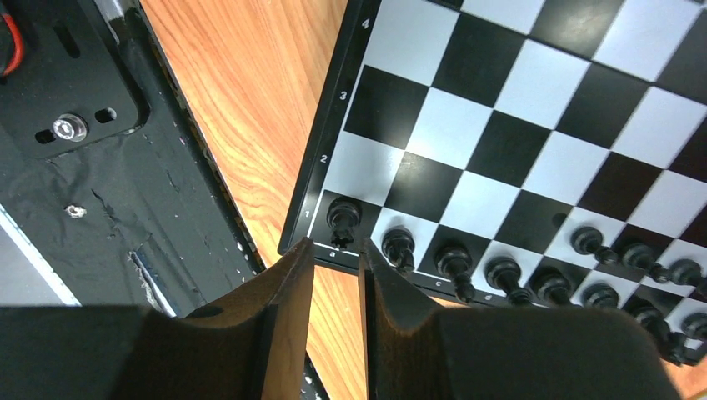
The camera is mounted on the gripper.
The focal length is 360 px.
How far does pixel (404,119) lie from the point of view of this shot? Tell me briefly.
168 millimeters, roughly.

Which is the closer of the two, pixel (604,168) or pixel (672,307)? Answer in a sentence.
That's pixel (604,168).

Report the depth value at the black base rail near (75,126). Tell me briefly.
173 millimeters, roughly.

which is deeper pixel (172,369) or pixel (129,36)
Tell me briefly.
pixel (129,36)

please estimate depth for the black rook near (343,218)
Answer in a sentence.
That's 187 millimeters.

what is distance of pixel (438,192) to the camera
Tell me briefly.
Depth: 183 millimeters.

Distance of pixel (244,237) from the lens? Tell me briefly.
Roughly 222 millimeters.

In three-dimensional space, how far apart are pixel (129,36) and pixel (404,119)? Answer in a sentence.
They're about 135 millimeters apart.

